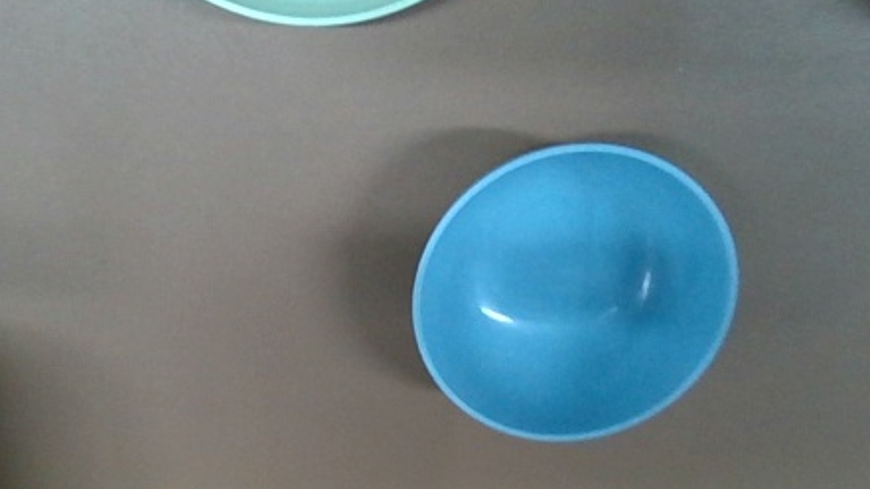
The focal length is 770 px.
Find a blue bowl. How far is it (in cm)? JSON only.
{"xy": [577, 286], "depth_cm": 36.7}
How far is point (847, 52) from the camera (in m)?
0.326
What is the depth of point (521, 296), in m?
0.371
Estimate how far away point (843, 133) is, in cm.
34.1
